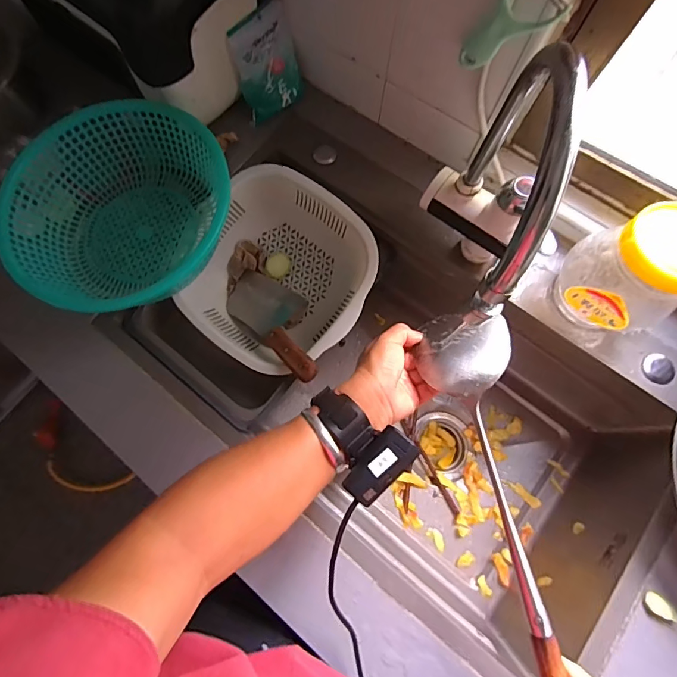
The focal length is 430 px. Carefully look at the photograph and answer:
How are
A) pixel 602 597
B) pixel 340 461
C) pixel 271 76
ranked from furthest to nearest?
pixel 271 76, pixel 602 597, pixel 340 461

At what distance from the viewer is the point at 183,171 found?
58.9cm

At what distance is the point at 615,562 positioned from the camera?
1.784ft

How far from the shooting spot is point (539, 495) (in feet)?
2.358

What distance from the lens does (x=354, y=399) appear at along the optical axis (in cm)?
41.9

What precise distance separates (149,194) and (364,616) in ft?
1.976

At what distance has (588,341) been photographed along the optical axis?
0.584 metres

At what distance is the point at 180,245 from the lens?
1.872 ft

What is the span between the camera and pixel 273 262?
26.20 inches

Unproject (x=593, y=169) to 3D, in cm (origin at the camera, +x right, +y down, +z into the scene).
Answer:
(32.0, -21.7, 54.8)

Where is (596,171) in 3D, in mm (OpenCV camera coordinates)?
(323, -214, 547)

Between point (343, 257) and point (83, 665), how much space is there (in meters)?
0.554

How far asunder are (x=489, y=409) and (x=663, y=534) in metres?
0.269

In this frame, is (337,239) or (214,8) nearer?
(214,8)

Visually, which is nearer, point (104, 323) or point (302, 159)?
point (104, 323)

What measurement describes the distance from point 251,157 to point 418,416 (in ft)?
1.655

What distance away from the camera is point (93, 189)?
0.580m

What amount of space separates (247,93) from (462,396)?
52.0 cm

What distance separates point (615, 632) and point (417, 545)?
25.4 cm

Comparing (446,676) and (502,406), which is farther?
(502,406)

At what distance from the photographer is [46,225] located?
54.1 centimetres

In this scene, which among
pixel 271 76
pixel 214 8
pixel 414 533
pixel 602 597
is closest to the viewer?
pixel 214 8

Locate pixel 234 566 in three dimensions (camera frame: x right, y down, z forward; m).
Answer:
(-0.087, 0.184, 0.362)
